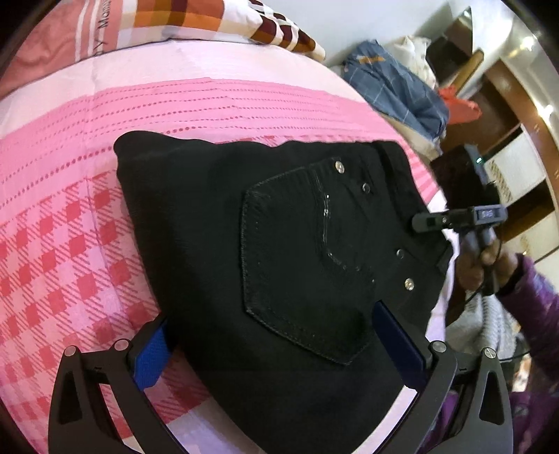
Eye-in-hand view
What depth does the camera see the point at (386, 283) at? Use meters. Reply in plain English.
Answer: The camera sees the point at (386, 283) at a depth of 0.155 m.
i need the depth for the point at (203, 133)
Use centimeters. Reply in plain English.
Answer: The point at (203, 133) has a depth from the camera of 16.7 cm.
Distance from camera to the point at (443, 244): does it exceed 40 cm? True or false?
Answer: false
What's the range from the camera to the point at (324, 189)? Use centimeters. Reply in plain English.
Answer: From the viewpoint of this photo, the point at (324, 189) is 14.8 cm away.
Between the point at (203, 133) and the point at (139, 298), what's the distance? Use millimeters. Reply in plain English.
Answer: The vector from the point at (203, 133) to the point at (139, 298) has a length of 143 mm.
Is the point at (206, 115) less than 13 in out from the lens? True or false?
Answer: true
